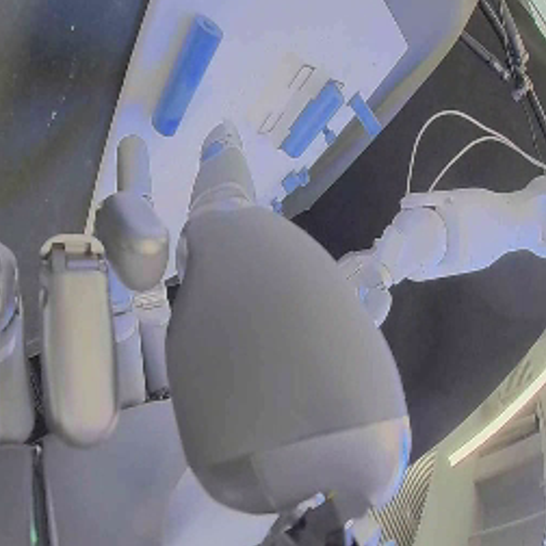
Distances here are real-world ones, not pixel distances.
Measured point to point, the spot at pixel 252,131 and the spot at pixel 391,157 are 0.724 m apart.
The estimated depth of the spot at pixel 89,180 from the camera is 0.142 m.
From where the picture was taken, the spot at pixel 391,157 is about 0.816 m away.
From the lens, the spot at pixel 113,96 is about 0.109 m away.
